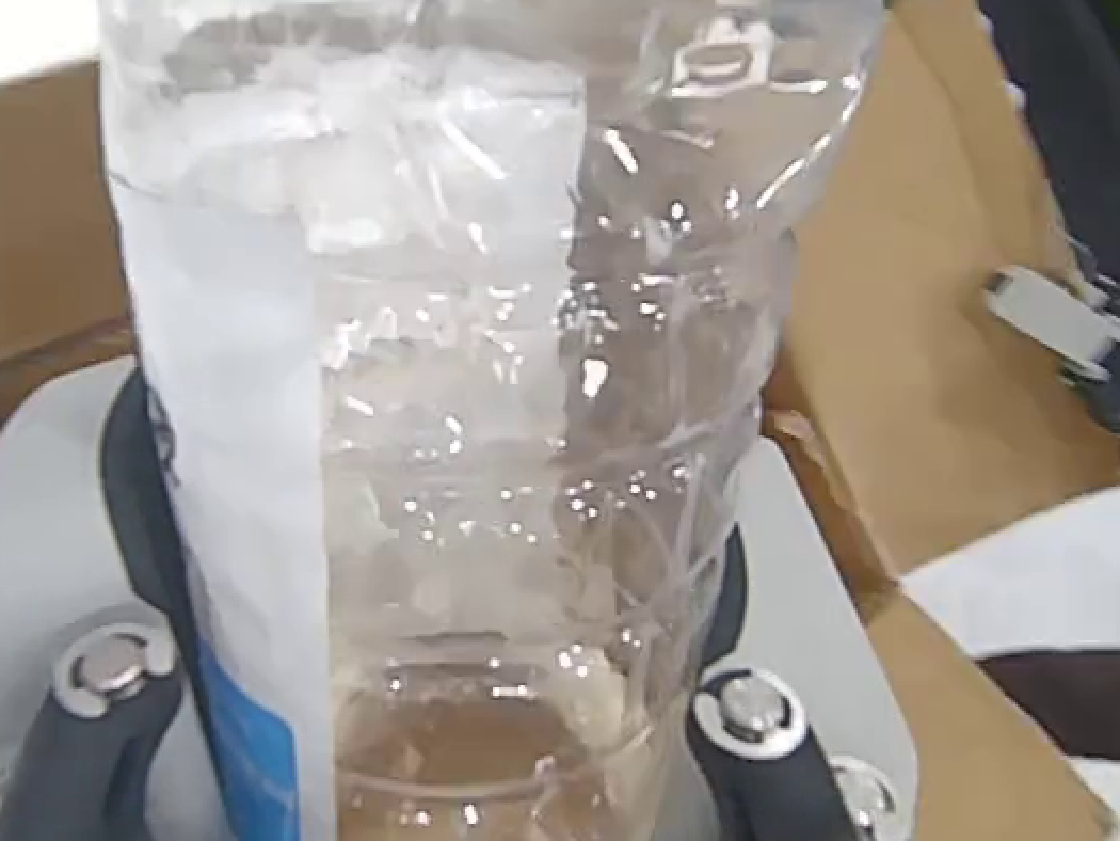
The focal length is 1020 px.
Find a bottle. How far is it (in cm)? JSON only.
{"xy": [489, 9], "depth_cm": 6.6}
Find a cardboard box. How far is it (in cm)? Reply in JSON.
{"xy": [924, 425], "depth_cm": 43.7}
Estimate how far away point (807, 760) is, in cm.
8.0
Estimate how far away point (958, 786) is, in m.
0.39
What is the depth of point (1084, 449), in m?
0.43
